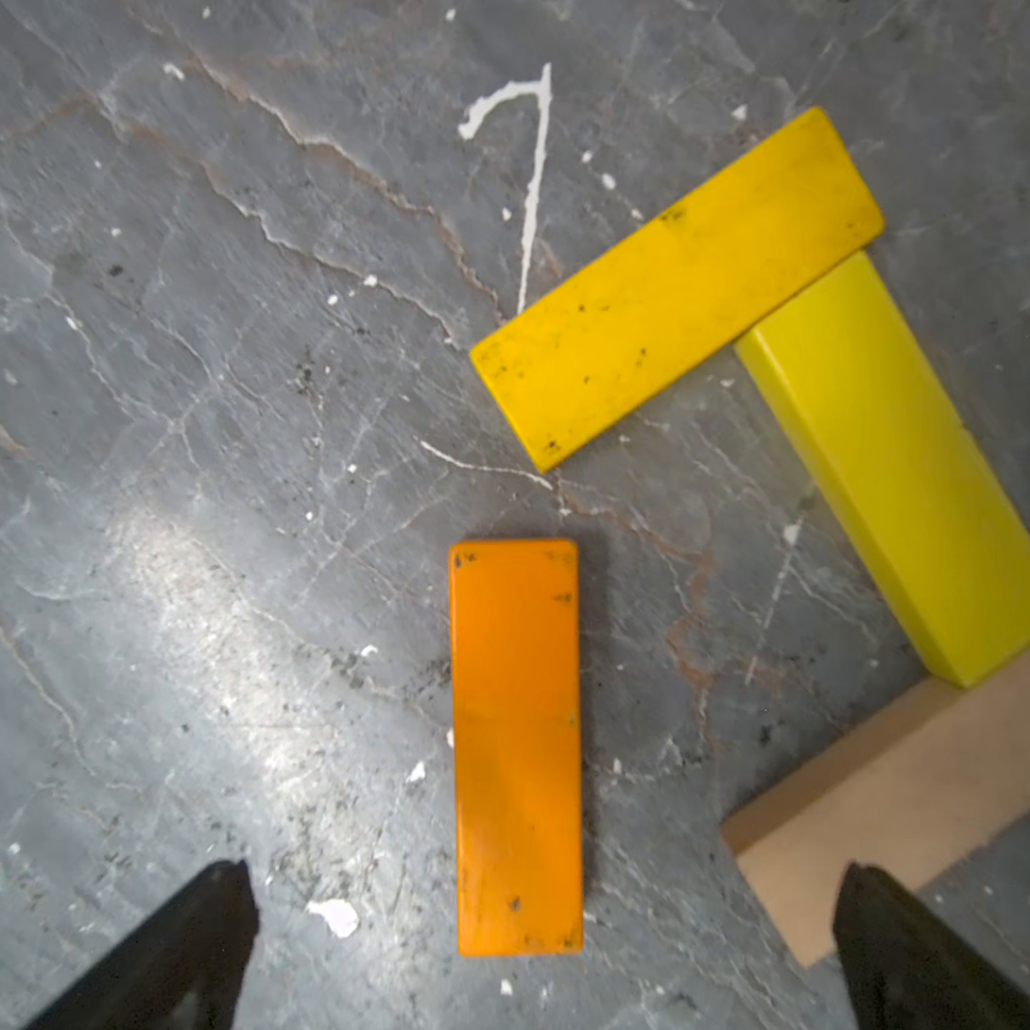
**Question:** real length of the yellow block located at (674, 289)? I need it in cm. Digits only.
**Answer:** 8.9

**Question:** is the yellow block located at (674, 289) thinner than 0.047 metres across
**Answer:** Yes

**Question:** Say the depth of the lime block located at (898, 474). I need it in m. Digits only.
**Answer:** 0.137

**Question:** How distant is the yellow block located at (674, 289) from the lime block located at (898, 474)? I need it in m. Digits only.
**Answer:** 0.061

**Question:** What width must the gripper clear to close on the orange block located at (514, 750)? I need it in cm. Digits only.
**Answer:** 2.7

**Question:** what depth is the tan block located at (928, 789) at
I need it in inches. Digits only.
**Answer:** 5.5

